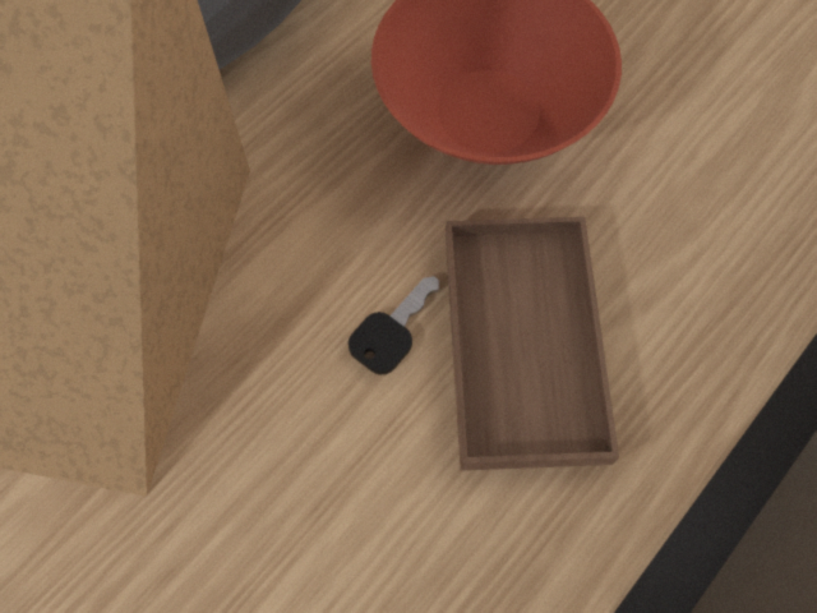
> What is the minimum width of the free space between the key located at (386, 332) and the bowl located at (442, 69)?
43 millimeters
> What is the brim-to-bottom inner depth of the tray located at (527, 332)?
8 millimeters
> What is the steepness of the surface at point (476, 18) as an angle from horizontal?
52°
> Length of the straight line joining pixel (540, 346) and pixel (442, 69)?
120 millimeters
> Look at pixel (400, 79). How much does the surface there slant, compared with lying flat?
53°
